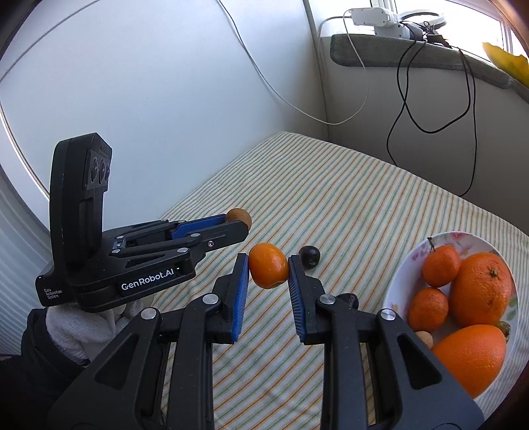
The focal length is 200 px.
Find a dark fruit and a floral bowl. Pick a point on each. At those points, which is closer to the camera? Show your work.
Dark fruit: pixel (310, 256), depth ~ 19.4 cm
Floral bowl: pixel (397, 284), depth ~ 13.3 cm
Compare the depths: 13.3 < 19.4
Closer to the camera: floral bowl
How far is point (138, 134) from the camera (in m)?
0.246
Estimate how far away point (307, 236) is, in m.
0.231
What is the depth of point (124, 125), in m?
0.224
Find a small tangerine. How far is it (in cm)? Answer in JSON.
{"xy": [268, 270], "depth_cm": 10.5}
